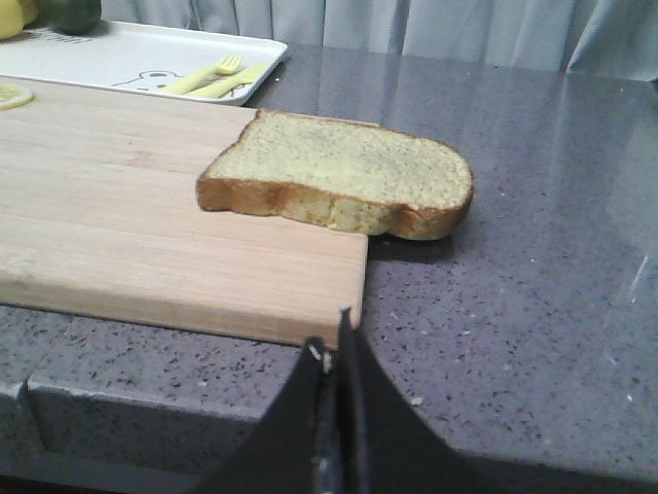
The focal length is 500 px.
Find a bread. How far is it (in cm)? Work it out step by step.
Pixel: (341, 175)
Endpoints: (218, 156), (472, 195)
Apparent span = sqrt((472 - 218)**2 + (195 - 156)**2) = 257 px
Real span ~ 14.2 cm
Depth = focal length * real span / apparent span = 500 * 14.2 / 257 = 27.6 cm
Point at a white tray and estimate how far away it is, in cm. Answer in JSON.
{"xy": [121, 56], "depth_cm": 56.8}
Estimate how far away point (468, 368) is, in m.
0.206
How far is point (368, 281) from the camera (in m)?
0.254
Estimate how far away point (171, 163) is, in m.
0.312
